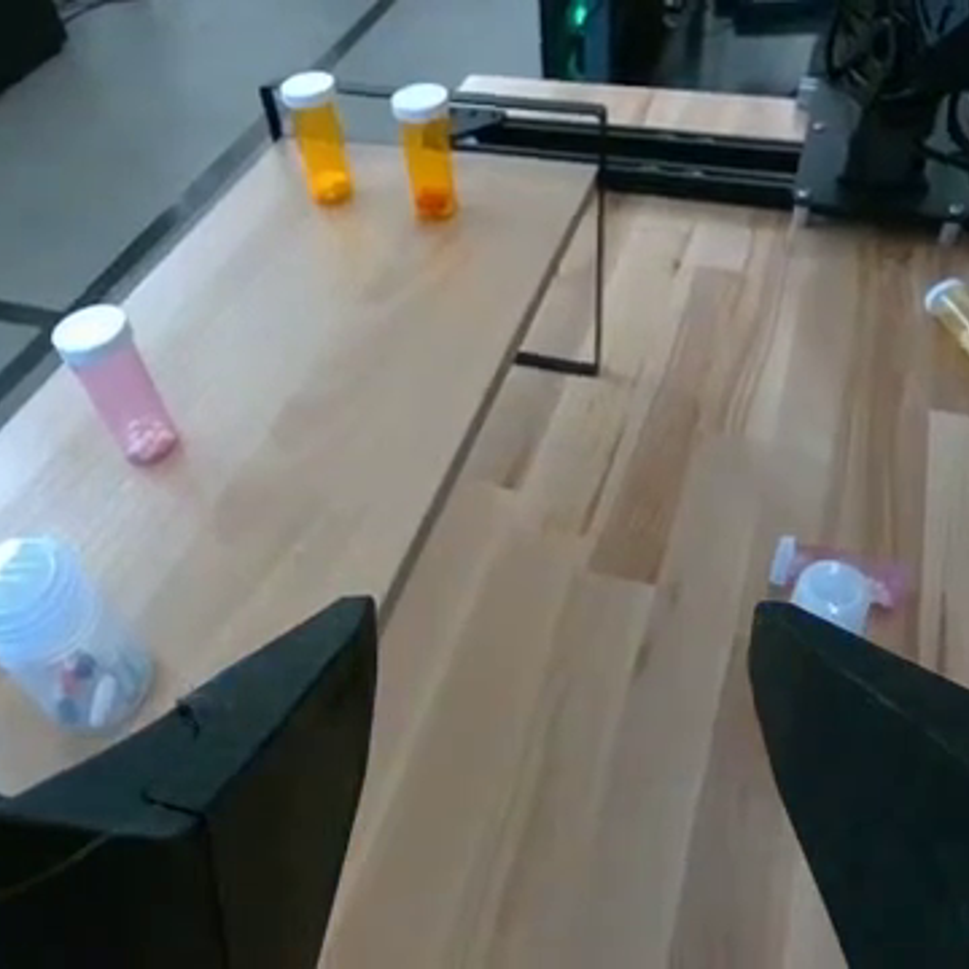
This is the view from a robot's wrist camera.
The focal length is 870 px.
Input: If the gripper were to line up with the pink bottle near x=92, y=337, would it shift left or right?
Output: Left
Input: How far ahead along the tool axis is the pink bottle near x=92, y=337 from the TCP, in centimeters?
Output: 21.0 centimeters
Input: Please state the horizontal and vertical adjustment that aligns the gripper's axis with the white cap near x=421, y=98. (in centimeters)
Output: Left by 4.9 centimeters / up by 9.0 centimeters
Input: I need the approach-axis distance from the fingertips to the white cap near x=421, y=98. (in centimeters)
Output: 35.4 centimeters
